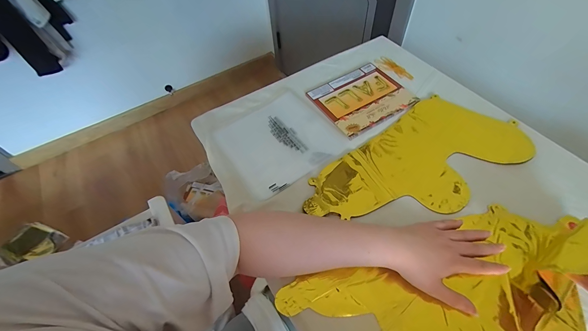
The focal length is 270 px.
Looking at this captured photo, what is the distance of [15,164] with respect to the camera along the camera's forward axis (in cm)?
143.3

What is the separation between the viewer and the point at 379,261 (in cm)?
36.2

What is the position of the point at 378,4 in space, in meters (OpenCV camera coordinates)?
(0.288, -0.548, 0.907)

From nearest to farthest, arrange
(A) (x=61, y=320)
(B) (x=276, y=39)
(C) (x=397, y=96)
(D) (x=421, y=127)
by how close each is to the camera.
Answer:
1. (A) (x=61, y=320)
2. (D) (x=421, y=127)
3. (C) (x=397, y=96)
4. (B) (x=276, y=39)

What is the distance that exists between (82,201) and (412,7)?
5.554 ft

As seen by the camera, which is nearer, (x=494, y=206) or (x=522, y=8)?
(x=494, y=206)

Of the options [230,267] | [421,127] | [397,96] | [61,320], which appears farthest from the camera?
[397,96]

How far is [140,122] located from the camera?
5.203 ft

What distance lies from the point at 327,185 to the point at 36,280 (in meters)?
0.37

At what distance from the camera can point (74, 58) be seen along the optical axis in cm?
125.6

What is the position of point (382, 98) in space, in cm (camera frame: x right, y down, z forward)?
(19.4, -14.6, 58.4)

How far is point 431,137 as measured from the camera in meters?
0.52

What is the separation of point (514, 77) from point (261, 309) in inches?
33.42

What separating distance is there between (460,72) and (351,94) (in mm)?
410

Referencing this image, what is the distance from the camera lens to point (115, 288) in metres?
0.23

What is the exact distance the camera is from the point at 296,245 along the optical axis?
1.129 ft

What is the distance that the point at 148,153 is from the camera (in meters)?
1.53

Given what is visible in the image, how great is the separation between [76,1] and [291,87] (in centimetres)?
93.0

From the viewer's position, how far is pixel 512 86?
70.2 centimetres

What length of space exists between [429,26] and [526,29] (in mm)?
228

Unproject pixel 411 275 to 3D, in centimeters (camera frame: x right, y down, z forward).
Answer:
(16.0, 15.0, 36.1)

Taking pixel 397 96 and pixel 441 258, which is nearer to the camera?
pixel 441 258

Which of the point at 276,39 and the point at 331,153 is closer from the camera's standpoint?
the point at 331,153
